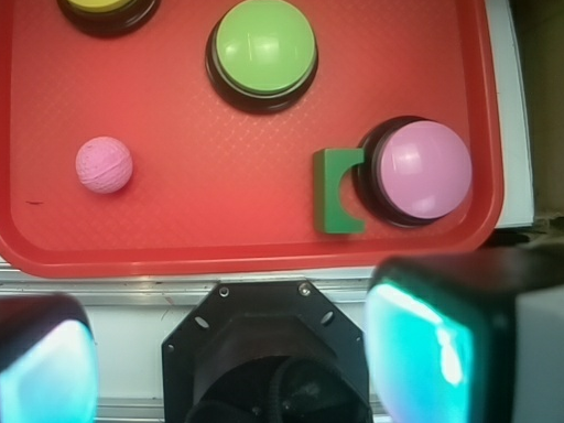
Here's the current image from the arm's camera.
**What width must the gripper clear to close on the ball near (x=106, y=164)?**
41 mm

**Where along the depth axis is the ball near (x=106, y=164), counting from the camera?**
262 mm

